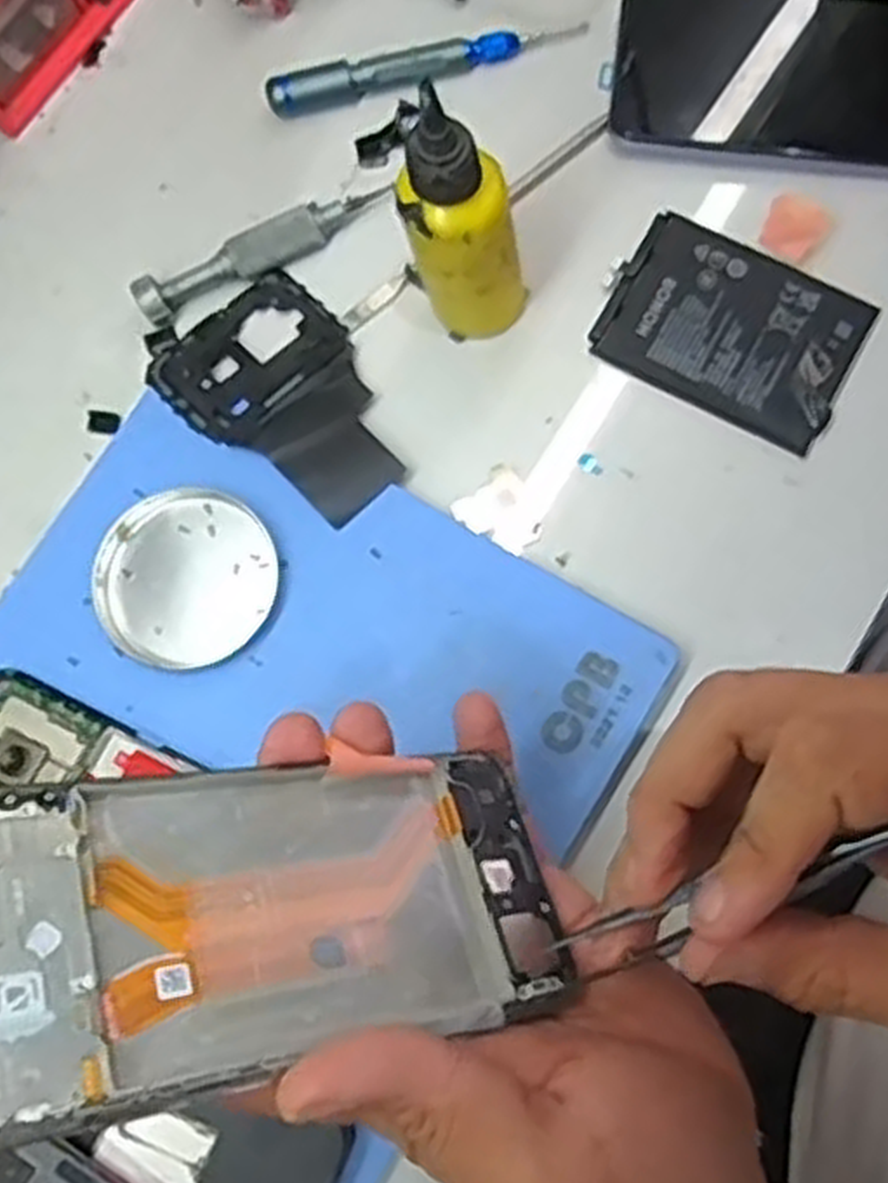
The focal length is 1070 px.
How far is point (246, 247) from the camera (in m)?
0.40
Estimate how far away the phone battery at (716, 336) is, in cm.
40.5
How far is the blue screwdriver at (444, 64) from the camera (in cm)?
42.7
